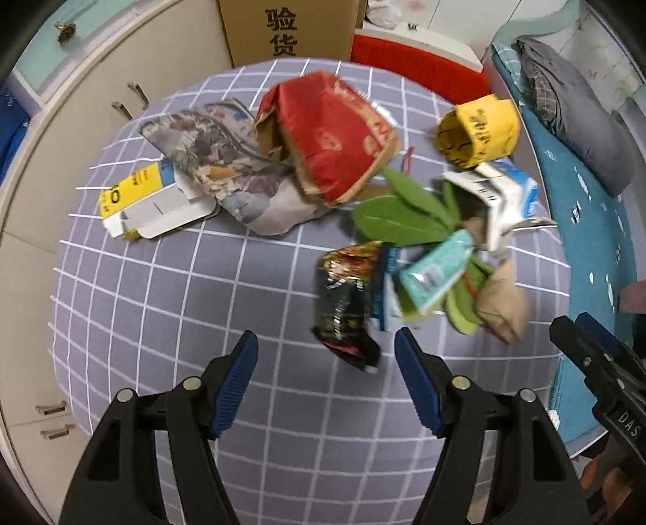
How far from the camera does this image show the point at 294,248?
0.568ft

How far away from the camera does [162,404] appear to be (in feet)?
0.206

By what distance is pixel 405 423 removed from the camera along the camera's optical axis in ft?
0.492

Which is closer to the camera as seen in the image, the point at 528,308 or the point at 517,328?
the point at 517,328

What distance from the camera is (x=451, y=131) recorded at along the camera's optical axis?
6.95 inches

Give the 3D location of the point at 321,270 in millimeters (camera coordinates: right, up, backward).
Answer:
(-2, -1, -157)

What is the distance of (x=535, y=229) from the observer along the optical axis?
0.616ft

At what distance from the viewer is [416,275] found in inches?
5.80

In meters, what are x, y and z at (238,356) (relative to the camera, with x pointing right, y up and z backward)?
(-0.034, -0.034, -0.090)

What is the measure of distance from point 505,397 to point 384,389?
4.00 inches

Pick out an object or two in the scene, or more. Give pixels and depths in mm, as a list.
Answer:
- printed paper (218,162): 128 mm
- dark snack wrapper (345,301): 150 mm
- checked worktop (170,307): 160 mm
- flattened yellow-and-white box (156,202): 142 mm

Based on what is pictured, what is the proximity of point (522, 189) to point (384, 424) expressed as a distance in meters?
0.222

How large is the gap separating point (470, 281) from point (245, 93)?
0.277m

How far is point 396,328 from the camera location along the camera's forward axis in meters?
0.163

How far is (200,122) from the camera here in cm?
13.1

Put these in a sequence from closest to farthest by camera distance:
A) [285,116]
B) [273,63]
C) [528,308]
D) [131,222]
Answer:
[285,116]
[131,222]
[528,308]
[273,63]

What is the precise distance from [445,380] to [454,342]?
106 millimetres

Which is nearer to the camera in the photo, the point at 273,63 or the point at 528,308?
the point at 528,308
